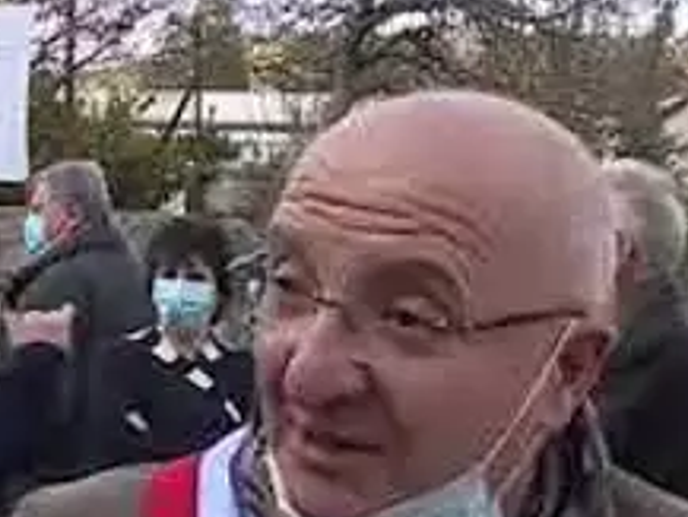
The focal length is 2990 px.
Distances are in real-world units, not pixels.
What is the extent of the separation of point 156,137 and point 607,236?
1277 cm

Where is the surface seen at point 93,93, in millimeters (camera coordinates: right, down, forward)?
(-1332, -877, 15881)

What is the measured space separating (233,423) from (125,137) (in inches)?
339

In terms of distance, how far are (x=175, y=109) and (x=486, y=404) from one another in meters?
14.6

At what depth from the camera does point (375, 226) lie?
6.64 feet

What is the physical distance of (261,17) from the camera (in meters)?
18.1

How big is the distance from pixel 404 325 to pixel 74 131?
41.2ft

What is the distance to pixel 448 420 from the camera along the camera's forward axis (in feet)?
6.70

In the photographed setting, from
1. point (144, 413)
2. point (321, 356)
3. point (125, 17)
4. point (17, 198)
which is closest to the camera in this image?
point (321, 356)

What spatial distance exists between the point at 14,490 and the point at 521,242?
3749mm

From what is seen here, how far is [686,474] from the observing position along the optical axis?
4755mm

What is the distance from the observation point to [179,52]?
18.1m

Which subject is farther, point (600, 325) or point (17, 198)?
point (17, 198)

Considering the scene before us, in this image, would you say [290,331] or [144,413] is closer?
[290,331]

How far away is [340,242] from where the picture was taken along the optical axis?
2023 mm

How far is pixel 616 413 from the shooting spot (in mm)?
4692

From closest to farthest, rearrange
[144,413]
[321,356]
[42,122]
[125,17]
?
[321,356], [144,413], [42,122], [125,17]

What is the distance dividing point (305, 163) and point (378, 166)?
7cm

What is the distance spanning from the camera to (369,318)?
2010mm

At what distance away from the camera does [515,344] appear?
206 cm

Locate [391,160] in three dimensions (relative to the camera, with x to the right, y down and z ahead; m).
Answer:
(0.03, -0.07, 2.05)

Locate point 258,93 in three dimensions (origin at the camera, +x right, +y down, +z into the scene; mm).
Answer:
(-537, -1033, 18756)

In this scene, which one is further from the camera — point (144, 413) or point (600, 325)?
point (144, 413)
